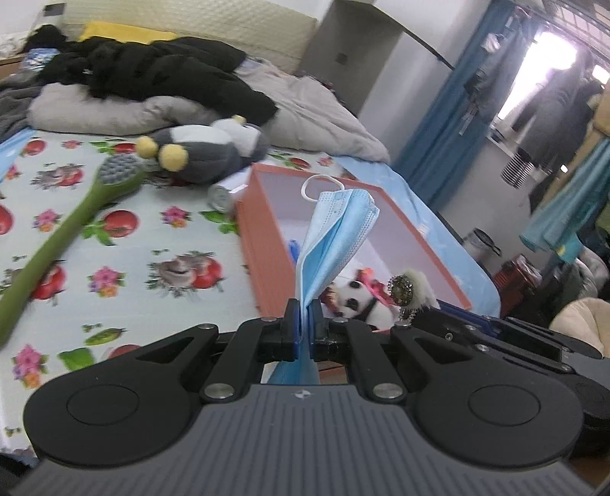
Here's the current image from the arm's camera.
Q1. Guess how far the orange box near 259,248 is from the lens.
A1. Around 431 mm.

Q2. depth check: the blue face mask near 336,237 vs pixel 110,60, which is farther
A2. Pixel 110,60 is the farther one.

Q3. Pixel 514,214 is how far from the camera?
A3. About 1872 mm from the camera.

